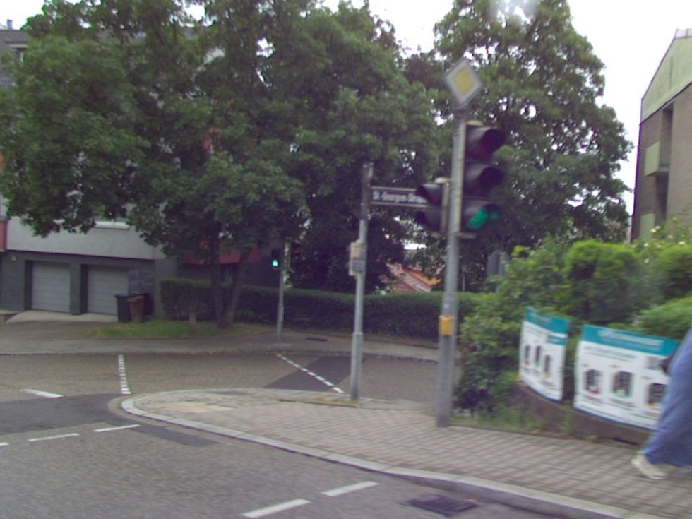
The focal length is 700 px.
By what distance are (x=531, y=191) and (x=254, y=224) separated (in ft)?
47.6

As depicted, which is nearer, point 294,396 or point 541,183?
point 294,396

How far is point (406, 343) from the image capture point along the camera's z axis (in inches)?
899

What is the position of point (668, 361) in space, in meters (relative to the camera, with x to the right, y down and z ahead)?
(2.52, 0.77, 5.28)

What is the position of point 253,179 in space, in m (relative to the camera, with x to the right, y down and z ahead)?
(-2.34, -1.98, 18.37)

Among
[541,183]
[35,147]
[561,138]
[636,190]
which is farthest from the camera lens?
[561,138]

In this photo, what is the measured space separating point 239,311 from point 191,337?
9.66 feet

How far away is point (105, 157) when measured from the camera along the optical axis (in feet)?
60.4

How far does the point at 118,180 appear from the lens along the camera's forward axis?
19842 mm

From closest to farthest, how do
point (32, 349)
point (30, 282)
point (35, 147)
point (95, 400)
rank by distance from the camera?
point (95, 400) → point (35, 147) → point (32, 349) → point (30, 282)

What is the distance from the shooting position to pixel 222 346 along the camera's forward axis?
21.9m

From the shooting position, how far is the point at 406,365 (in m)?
20.0

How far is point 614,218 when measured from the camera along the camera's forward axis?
33648 millimetres

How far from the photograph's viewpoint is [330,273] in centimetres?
3385

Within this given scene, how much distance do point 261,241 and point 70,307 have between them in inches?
476

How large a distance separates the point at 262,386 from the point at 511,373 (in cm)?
769

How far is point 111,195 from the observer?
21.3 m

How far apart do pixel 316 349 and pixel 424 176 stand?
6091 millimetres

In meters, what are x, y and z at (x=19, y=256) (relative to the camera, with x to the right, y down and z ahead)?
(-12.79, -0.08, 29.16)

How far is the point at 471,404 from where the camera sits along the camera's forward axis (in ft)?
49.3

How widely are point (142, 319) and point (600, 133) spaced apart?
808 inches

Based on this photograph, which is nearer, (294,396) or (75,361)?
(294,396)

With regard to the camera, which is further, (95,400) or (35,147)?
(35,147)
